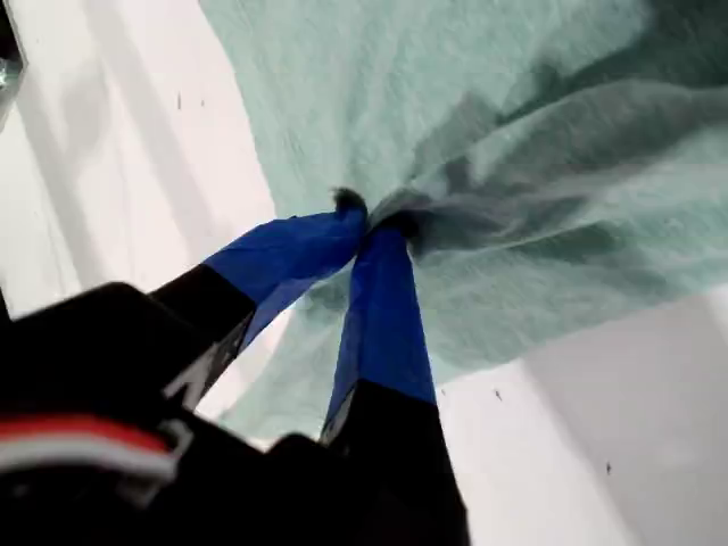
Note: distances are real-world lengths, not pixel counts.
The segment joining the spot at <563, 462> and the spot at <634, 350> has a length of five centimetres.
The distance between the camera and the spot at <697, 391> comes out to seventeen centimetres.
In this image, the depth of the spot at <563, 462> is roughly twenty centimetres.
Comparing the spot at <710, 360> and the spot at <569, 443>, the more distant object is the spot at <569, 443>.
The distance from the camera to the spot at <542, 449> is twenty-one centimetres.
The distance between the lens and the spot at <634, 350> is eighteen centimetres.
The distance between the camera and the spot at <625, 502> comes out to nineteen centimetres.
